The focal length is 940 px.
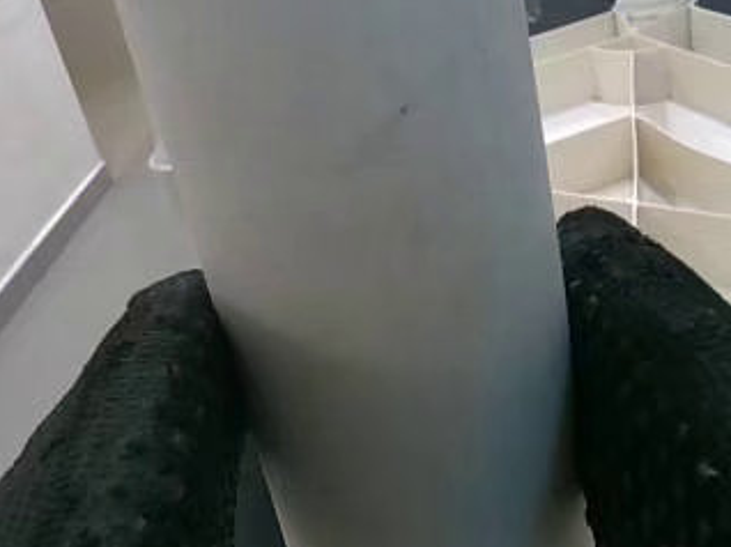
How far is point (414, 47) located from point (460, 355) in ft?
0.083

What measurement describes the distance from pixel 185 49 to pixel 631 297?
0.042 metres

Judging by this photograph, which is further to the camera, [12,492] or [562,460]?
[562,460]

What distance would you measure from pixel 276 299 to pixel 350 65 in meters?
0.021

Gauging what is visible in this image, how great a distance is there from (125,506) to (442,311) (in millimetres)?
28

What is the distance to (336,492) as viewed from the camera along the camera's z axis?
8.6 centimetres

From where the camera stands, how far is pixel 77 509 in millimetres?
62

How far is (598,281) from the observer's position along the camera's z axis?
0.083m

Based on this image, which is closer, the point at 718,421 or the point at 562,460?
the point at 718,421

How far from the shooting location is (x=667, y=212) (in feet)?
1.232

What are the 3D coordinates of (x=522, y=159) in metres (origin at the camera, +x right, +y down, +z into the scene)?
(0.013, -0.009, 0.076)

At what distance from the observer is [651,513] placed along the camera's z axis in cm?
6.9

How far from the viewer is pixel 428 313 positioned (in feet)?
0.247

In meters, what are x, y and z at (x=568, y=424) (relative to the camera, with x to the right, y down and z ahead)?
(0.018, 0.013, 0.086)

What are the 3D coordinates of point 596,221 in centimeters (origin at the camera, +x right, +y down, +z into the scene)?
(2.3, -0.5, 9.3)

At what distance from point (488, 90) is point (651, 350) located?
0.024m

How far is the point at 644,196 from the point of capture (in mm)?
442

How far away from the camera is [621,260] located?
0.084 metres

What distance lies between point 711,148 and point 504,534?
17.12 inches

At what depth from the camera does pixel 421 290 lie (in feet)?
0.245
